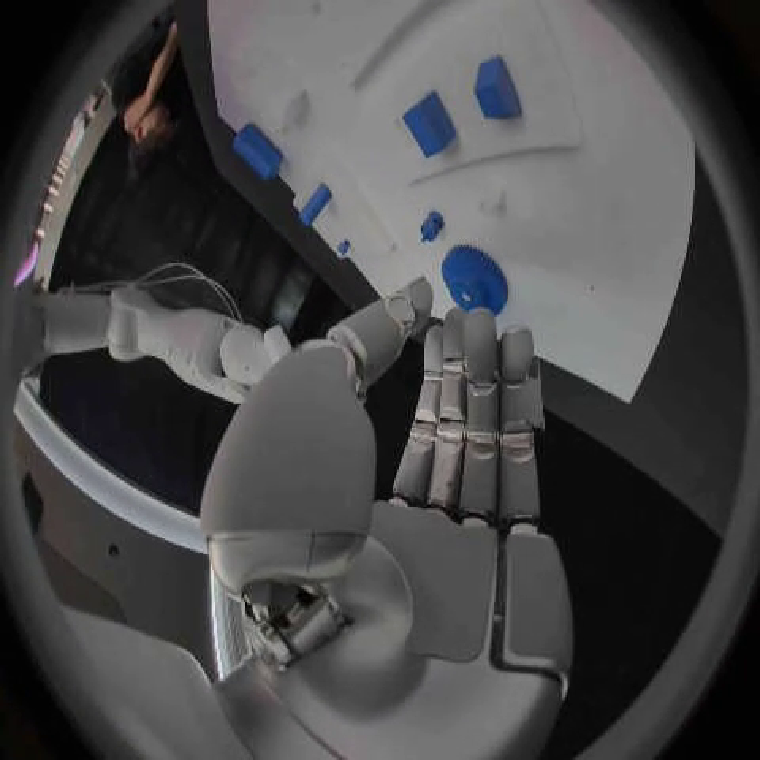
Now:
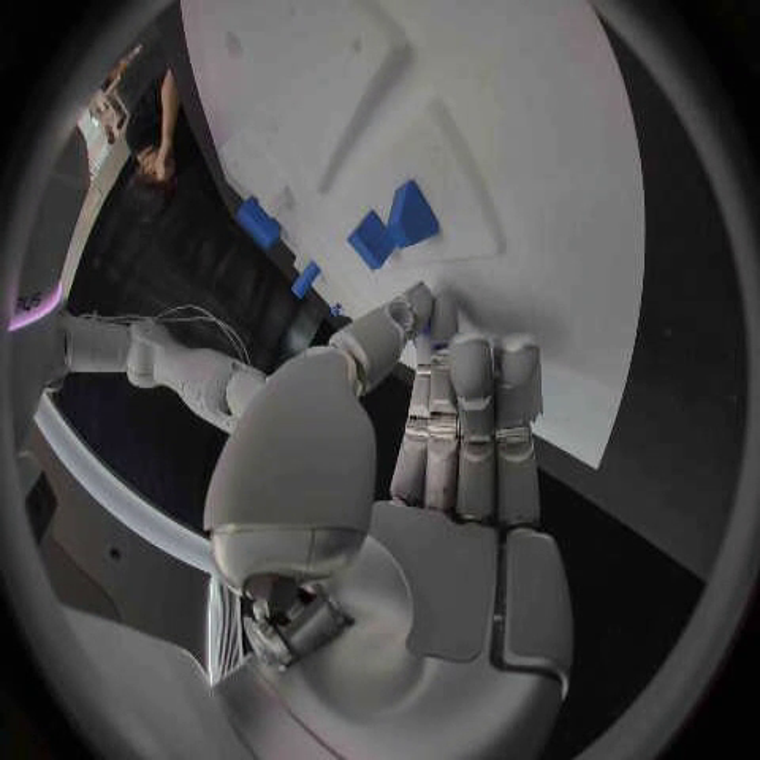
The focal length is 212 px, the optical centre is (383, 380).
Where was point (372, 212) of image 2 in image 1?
[434, 94]
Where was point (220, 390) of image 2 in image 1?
[212, 351]
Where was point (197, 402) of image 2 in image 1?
[187, 369]
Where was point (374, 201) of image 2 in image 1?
[439, 81]
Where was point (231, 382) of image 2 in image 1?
[224, 341]
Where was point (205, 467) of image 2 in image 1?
[198, 444]
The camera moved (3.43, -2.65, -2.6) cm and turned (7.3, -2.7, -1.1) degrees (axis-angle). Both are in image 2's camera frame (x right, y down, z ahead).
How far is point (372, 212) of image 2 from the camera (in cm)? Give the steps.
Same point in image 1: (434, 94)
Lens distortion: too large to triangulate
Depth by eye ≈ 10.0 cm
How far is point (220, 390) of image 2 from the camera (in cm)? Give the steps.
Same point in image 1: (212, 351)
Lens distortion: too large to triangulate
Depth by eye ≈ 33.6 cm
